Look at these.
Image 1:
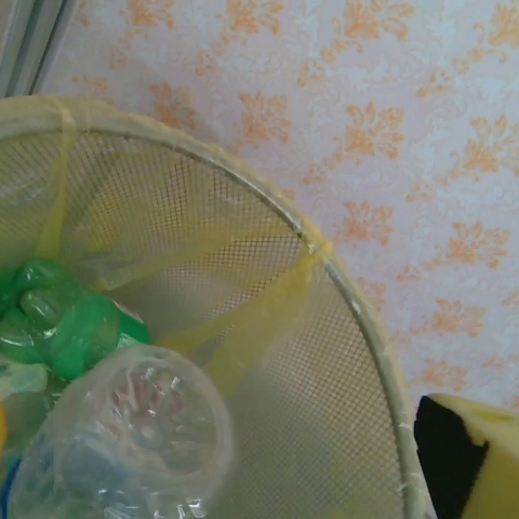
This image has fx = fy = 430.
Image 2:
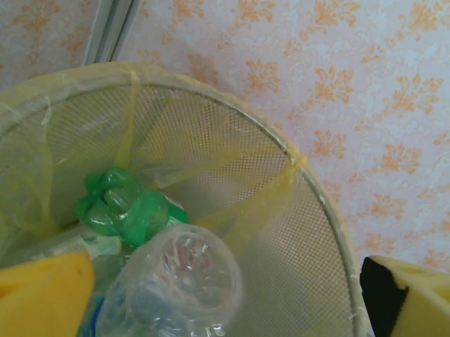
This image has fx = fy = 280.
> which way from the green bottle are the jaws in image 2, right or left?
Right
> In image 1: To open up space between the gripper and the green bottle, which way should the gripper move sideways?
Right
